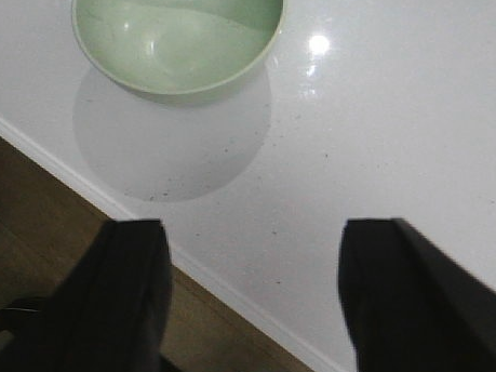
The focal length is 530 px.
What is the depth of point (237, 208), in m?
0.34
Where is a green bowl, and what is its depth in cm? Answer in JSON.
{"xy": [178, 3], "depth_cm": 38.4}
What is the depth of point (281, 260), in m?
0.32
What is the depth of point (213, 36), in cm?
37.8
